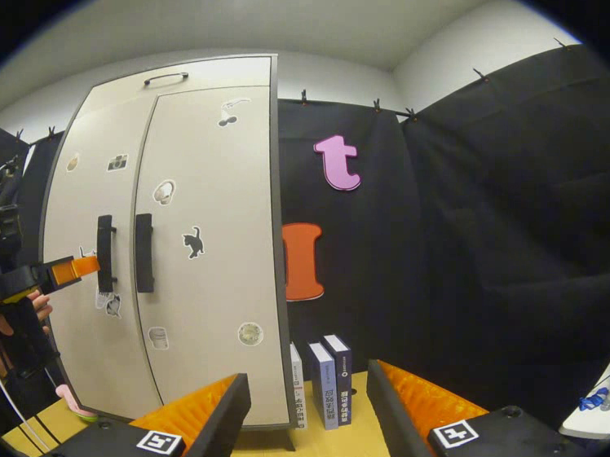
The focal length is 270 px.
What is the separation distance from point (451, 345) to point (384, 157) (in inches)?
37.16

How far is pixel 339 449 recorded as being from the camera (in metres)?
0.454

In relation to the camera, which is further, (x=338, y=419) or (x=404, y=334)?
(x=404, y=334)

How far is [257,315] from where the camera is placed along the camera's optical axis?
39.3 cm

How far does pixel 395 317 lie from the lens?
964mm

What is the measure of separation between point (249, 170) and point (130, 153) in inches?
9.98

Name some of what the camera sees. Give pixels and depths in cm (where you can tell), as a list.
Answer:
- white ledge (593, 426)
- beige cabinet (202, 287): 38.2 cm

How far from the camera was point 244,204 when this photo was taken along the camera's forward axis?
0.423 meters

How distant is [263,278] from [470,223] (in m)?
0.817

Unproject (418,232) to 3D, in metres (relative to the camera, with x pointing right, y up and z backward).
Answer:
(0.481, -0.009, -1.034)

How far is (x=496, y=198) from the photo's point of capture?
0.734 meters

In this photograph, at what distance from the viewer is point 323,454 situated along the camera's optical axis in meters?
0.430

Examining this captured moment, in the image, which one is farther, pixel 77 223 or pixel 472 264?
pixel 472 264

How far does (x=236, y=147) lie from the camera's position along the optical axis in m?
0.441

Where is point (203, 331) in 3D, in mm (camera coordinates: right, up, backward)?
(-166, -186, -369)

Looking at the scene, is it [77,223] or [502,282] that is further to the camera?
[502,282]

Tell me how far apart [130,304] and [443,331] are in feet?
3.516

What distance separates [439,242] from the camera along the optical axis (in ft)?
3.154
